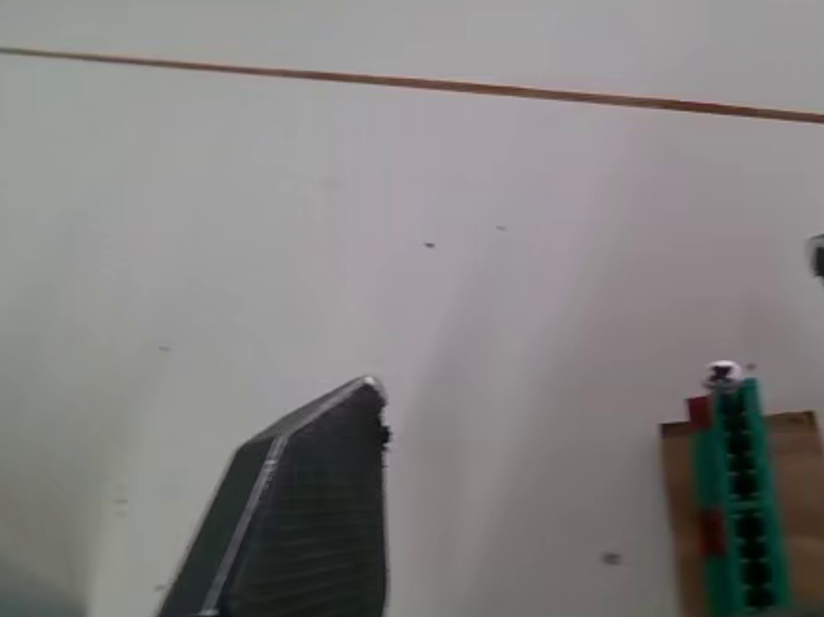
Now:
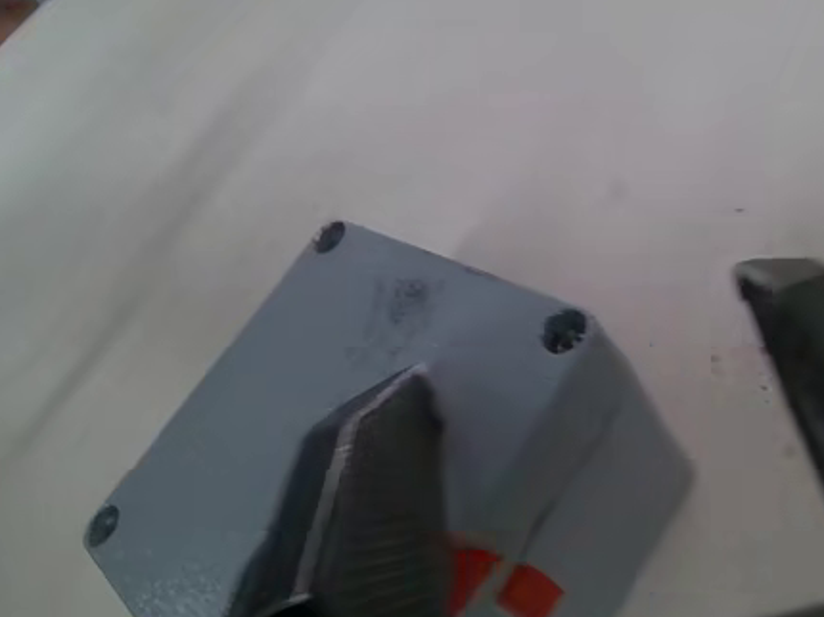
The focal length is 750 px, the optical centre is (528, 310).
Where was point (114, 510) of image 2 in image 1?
out of view
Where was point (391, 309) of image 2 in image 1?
out of view
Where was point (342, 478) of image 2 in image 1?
on the gripper
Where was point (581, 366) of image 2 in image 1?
moved
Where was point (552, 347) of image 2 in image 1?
moved
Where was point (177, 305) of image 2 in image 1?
out of view
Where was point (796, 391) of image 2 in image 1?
on the gripper
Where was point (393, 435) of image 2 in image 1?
on the gripper
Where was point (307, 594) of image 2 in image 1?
on the gripper
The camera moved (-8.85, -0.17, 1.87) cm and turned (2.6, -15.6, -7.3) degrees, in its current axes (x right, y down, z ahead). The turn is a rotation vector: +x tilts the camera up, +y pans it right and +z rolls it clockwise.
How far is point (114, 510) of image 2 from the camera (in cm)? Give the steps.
In image 1: out of view, so can't triangulate
Depth ≈ 12.5 cm
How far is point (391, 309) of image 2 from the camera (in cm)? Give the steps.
In image 1: out of view, so can't triangulate
Depth ≈ 12.3 cm
